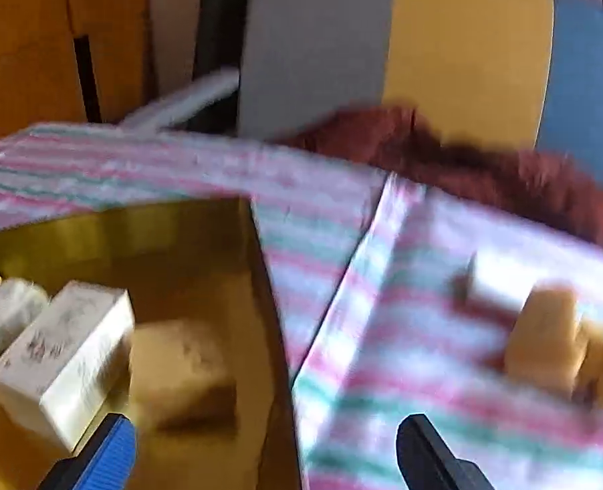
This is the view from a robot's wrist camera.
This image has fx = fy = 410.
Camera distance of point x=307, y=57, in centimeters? 95.9 centimeters
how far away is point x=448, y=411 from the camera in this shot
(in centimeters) 24.7 centimeters
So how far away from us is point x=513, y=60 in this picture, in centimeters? 78.7 centimeters
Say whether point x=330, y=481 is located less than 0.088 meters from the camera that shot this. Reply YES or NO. NO
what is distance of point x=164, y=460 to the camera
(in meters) 0.208 meters
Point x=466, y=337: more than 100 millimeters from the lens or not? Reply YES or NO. YES
